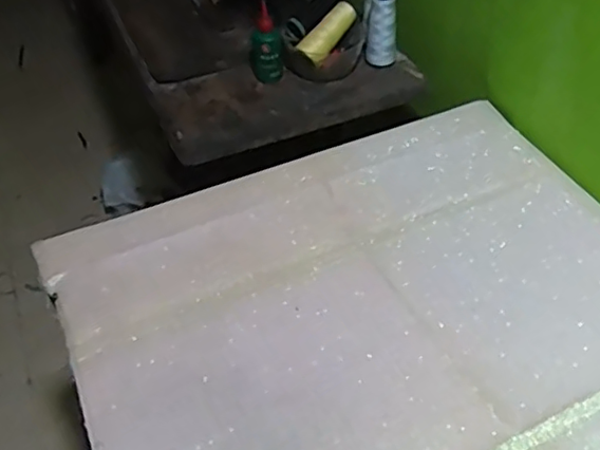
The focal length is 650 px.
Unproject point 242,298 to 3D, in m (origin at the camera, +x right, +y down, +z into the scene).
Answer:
(-0.059, 0.077, 0.689)

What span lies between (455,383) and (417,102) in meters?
0.47

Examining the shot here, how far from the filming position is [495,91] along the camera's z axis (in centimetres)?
84.3

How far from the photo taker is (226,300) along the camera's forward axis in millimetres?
688

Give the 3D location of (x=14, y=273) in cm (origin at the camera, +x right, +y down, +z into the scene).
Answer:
(-69.0, 11.5, 163.2)

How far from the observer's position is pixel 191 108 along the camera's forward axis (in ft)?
3.03

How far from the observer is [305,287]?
0.69 metres

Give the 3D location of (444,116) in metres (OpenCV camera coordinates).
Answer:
(0.198, -0.148, 0.864)

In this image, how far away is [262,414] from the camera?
60.0 centimetres

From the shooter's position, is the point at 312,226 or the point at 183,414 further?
the point at 312,226

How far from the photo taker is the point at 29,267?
163.7cm

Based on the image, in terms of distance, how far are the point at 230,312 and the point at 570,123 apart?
0.45 metres

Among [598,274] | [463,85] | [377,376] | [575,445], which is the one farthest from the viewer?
[463,85]

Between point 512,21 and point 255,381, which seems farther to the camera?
point 512,21

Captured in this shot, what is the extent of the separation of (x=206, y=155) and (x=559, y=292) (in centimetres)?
48.0

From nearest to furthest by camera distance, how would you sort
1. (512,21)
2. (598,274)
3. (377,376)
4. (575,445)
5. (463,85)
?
(575,445)
(377,376)
(598,274)
(512,21)
(463,85)

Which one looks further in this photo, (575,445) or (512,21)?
(512,21)

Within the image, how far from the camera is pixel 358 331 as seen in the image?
0.65 metres

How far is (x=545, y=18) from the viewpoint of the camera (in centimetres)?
72.2

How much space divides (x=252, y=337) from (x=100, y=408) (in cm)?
15.2

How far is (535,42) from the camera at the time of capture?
0.75 m

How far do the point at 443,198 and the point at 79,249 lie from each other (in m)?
0.42

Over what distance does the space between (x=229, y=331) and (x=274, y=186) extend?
0.20m
